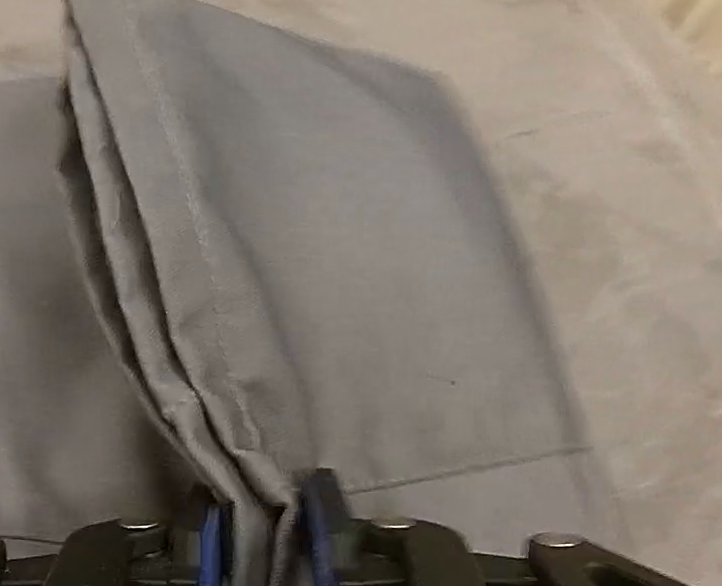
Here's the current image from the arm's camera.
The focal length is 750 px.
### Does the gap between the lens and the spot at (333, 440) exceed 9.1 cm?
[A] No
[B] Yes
B

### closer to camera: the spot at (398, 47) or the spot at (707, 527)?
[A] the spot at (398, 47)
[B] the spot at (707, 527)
B

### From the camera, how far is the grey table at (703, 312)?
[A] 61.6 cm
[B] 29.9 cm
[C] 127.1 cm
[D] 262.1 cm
B

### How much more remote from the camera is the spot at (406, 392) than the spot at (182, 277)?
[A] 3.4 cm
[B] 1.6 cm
A

